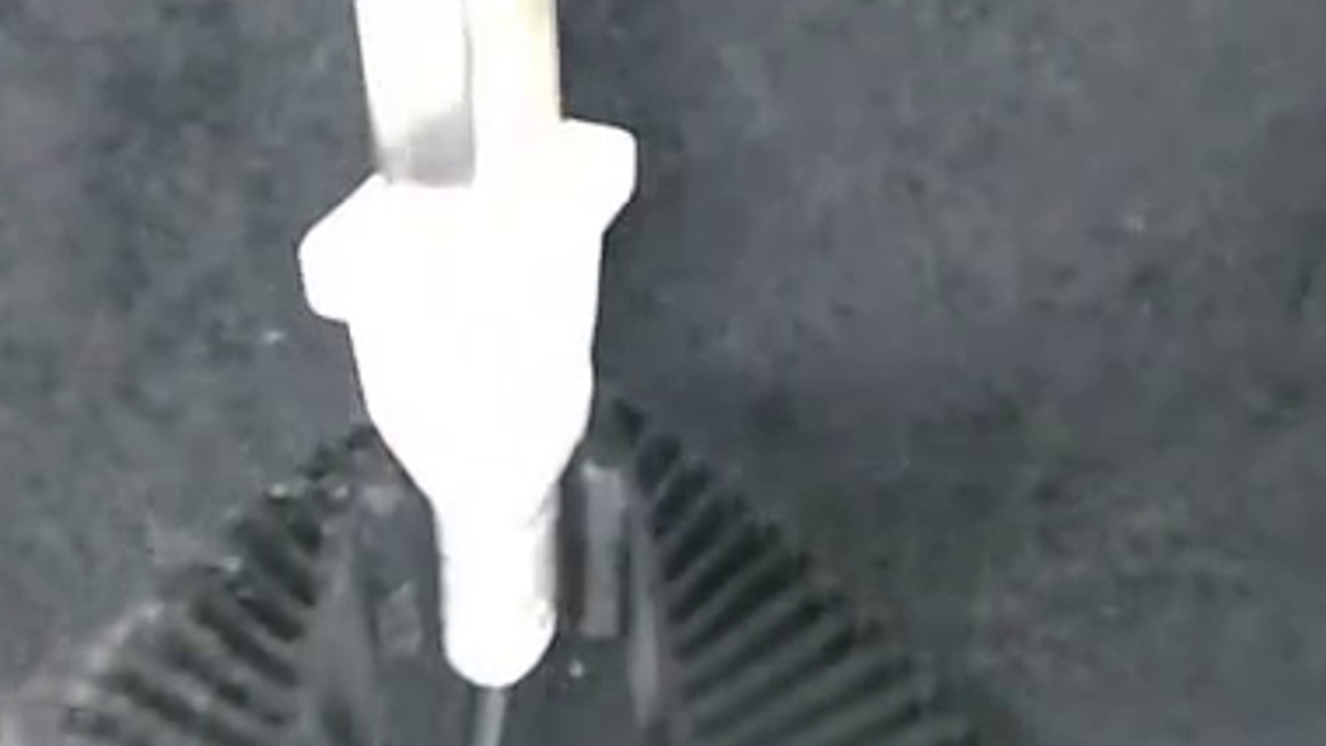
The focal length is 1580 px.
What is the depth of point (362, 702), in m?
0.103
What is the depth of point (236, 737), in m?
0.090
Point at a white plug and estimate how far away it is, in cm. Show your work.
Location: (456, 260)
Edge pixels: (302, 266), (591, 317)
Span in the image = sqrt((591 - 302)^2 + (317 - 266)^2) = 293 px
Real span: about 2.0 cm
Distance from the camera = focal length * real span / span in the image = 1580 * 2.0 / 293 = 10.8 cm
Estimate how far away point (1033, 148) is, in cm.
11.2
